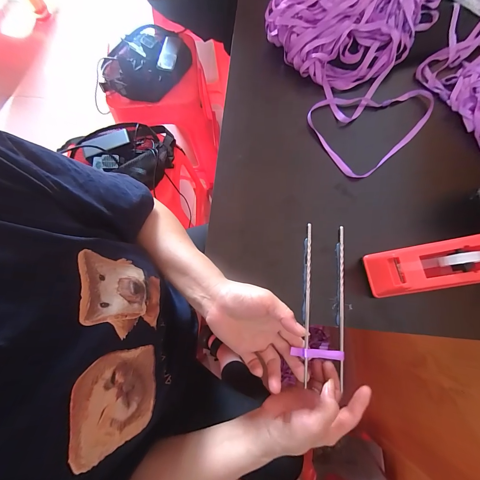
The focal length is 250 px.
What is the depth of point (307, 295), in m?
0.351
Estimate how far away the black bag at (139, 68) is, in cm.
76.2
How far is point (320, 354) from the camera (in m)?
0.327
